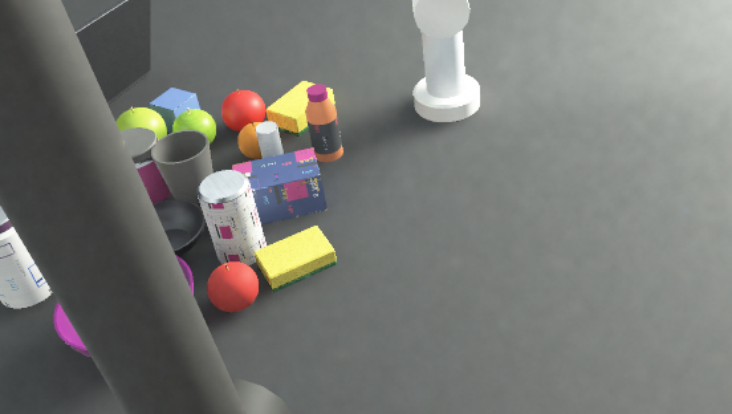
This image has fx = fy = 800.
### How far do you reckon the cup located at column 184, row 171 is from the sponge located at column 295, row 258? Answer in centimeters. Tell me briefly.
About 21.6 centimeters apart.

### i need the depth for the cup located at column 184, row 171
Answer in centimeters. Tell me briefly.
Approximately 114.2 centimeters.

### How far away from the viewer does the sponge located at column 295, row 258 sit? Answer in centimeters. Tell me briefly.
105.5 centimeters from the camera.

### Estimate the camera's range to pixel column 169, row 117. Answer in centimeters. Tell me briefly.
Maybe 133.7 centimeters.

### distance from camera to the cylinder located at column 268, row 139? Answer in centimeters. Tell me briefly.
Somewhere near 119.6 centimeters.

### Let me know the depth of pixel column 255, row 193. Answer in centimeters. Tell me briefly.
Approximately 111.9 centimeters.

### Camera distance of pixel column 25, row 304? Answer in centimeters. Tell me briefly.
Somewhere near 108.0 centimeters.

